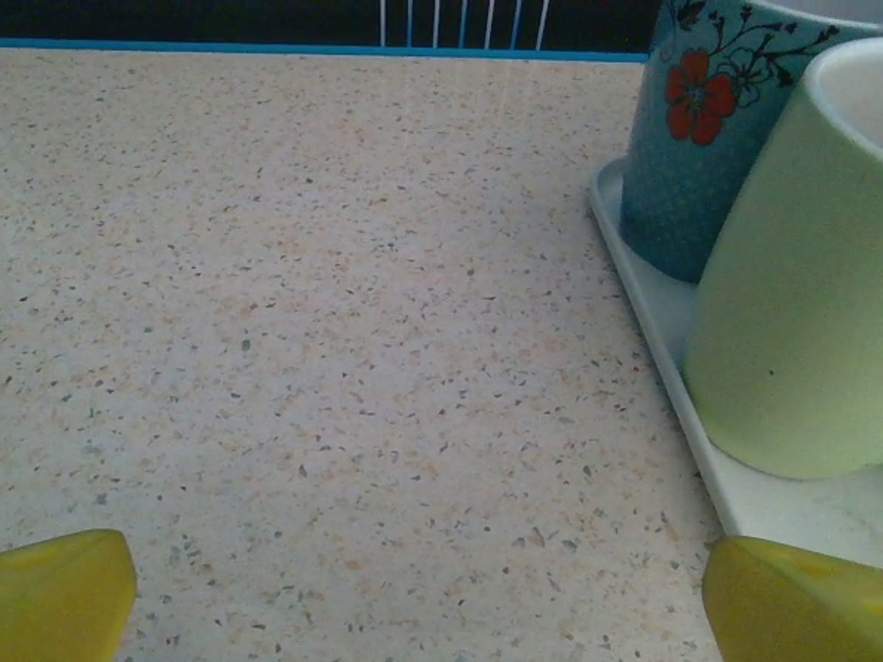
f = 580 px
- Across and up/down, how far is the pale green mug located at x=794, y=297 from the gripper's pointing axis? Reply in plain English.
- Aligning the claw with the pale green mug located at x=794, y=297 in the tool frame takes 8.8 cm right and 2.4 cm up.
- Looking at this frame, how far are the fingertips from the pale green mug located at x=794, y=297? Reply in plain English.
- The gap from the gripper tips to the pale green mug located at x=794, y=297 is around 10.9 cm.
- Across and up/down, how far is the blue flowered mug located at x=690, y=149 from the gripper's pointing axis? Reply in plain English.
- The alignment correction needed for the blue flowered mug located at x=690, y=149 in the tool frame is 9.1 cm right and 4.7 cm up.
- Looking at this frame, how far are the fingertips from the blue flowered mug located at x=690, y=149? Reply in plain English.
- The gap from the gripper tips to the blue flowered mug located at x=690, y=149 is around 17.2 cm.
